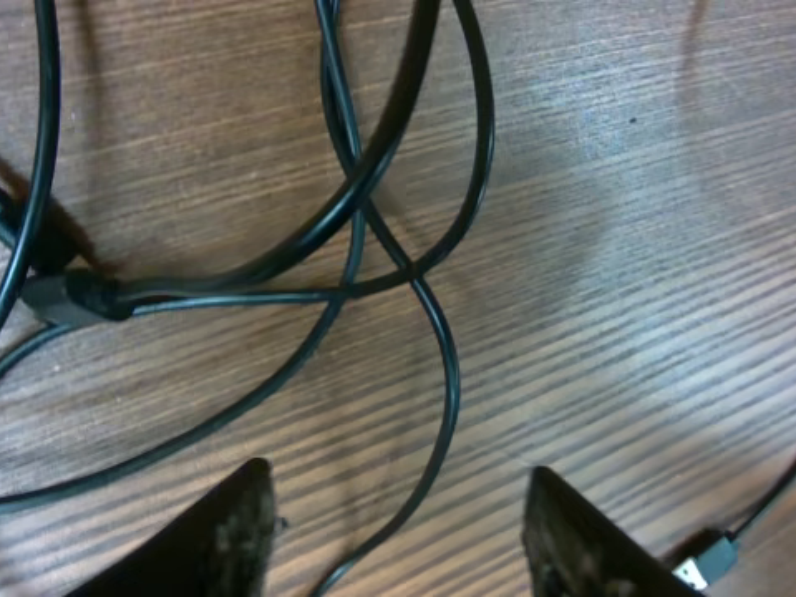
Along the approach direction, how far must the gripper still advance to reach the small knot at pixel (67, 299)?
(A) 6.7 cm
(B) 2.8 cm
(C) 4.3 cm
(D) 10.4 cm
B

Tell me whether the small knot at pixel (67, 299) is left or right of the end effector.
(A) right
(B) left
B

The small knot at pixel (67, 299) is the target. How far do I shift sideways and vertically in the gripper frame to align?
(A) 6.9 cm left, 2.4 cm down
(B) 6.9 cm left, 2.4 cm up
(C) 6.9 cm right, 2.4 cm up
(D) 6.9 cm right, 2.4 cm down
B

